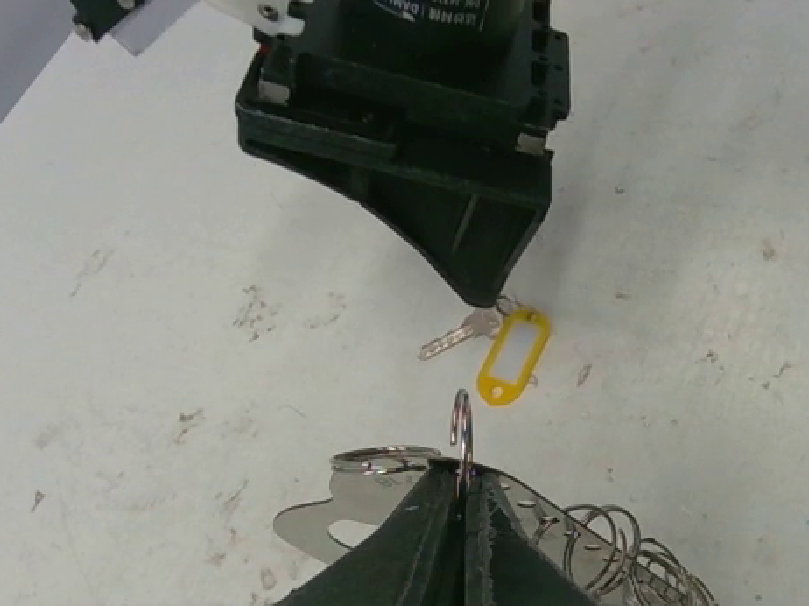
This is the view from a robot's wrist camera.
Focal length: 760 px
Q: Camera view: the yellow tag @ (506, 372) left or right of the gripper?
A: The yellow tag @ (506, 372)? right.
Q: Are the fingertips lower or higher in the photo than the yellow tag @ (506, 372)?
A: The fingertips are lower in the photo.
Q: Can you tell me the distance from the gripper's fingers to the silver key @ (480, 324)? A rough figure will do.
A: Estimated at 219 mm.
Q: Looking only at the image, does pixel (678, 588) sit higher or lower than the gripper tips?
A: Pixel (678, 588) is lower in the image.
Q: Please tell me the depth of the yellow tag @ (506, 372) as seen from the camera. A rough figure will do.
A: 346 mm or so.
